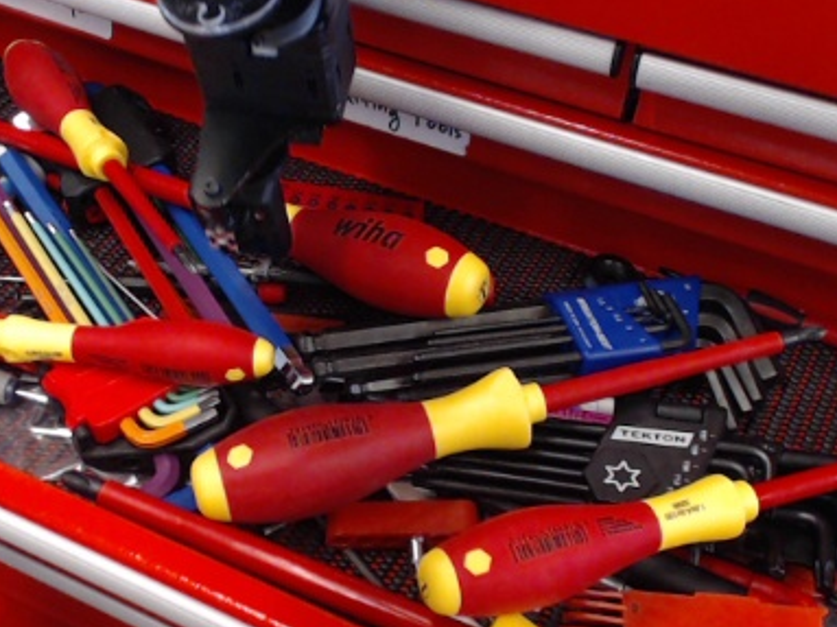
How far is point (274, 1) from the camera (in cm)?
39.2
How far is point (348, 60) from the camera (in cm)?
42.2
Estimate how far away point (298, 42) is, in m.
0.393
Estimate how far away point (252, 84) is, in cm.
41.7
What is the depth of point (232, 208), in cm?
43.6
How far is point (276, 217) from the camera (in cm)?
44.6
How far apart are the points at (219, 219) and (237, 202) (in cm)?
0.8
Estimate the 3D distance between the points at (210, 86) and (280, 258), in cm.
7.3
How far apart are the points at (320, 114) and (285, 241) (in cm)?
5.7
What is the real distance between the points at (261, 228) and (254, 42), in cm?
6.9
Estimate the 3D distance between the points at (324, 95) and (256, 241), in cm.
7.4
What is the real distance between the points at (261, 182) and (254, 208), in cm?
1.0
